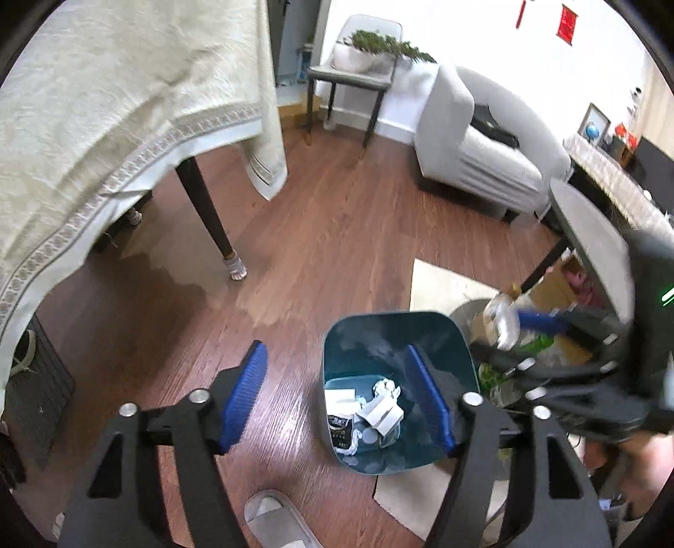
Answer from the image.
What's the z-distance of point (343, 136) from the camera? Close to 1.409 m.
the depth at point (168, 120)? Approximately 0.211 m.
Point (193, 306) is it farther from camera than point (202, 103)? yes
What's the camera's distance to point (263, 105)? 0.326 m or so.
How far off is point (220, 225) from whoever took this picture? Somewhere near 0.543 m.
